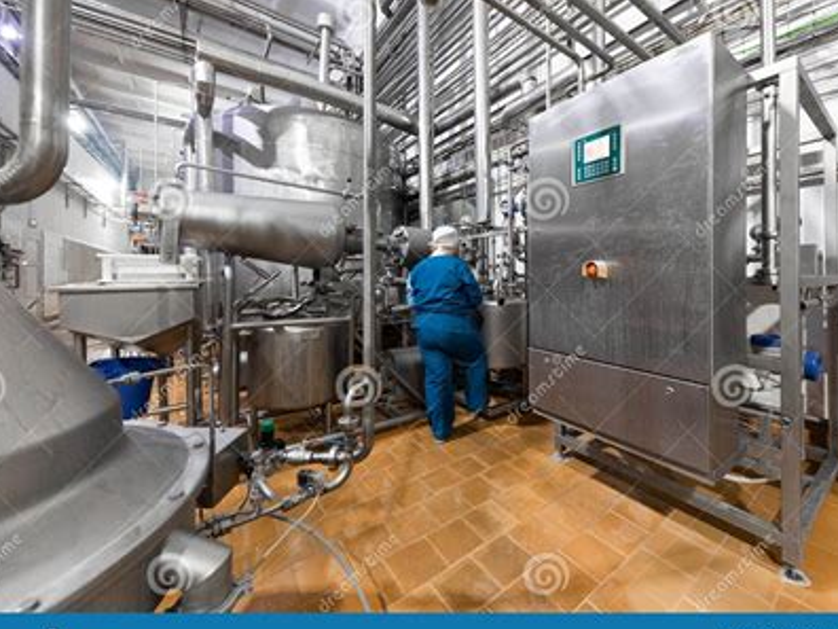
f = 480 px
### I'm checking: the vertical pipe at (426, 102) further than 2 metres from the camera? Reply YES or NO.
YES

### Kindly provide the distance between the vertical pipe at (426, 102) and the blue work trousers at (443, 365). (in meters) Reply in plain English.
The distance is about 2.53 metres.

### Which object has the greater depth, the spot at (233, 234) or the blue work trousers? Reply in plain English.
That would be the blue work trousers.

### Give me the direct distance from the large stainless steel vessel at (295, 365) to the cylindrical vessel at (259, 227). (in meters) Reply in plain English.
I get 1.00 metres.

### What's the 3D distance the spot at (233, 234) to the spot at (248, 128), in meters? Reply in plain English.
That's roughly 2.00 metres.

### Estimate the real-world distance between the spot at (9, 486) and the spot at (47, 138). (in meters) Reply in plain English.
Straight line: 1.01 metres.

